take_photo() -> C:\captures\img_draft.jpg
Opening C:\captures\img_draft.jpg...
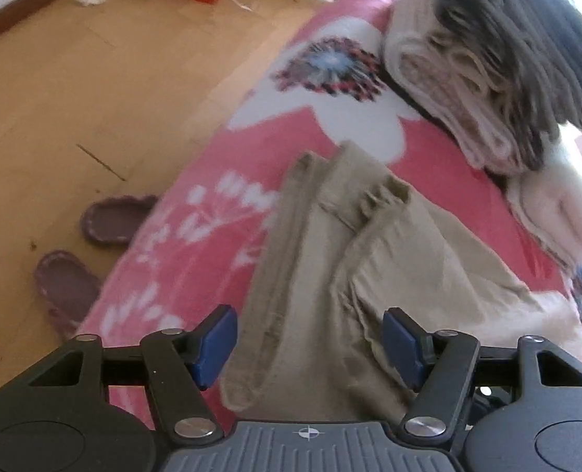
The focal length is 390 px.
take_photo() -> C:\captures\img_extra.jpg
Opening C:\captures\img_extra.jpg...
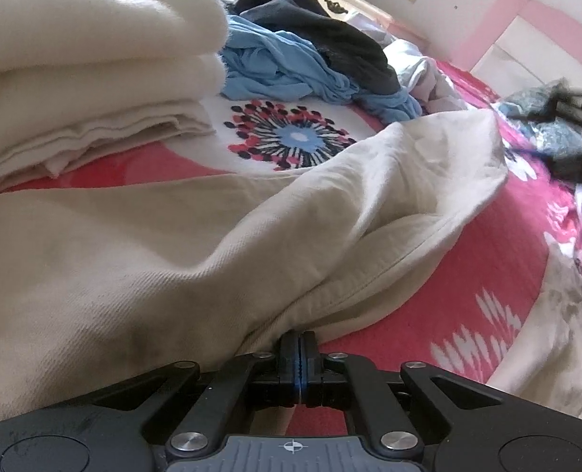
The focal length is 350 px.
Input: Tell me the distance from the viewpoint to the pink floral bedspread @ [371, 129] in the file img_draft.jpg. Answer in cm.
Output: 33.4
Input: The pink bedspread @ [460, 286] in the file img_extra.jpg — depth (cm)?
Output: 22.9
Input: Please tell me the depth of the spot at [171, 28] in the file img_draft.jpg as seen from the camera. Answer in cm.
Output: 89.4
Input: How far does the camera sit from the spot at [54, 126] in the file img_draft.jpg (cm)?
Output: 64.3
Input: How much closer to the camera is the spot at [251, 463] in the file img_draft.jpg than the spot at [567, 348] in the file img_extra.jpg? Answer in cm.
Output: 17.3
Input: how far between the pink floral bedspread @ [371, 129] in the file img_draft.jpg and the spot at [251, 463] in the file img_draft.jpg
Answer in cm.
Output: 31.9
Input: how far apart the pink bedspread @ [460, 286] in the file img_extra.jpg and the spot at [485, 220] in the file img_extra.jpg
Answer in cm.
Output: 14.4
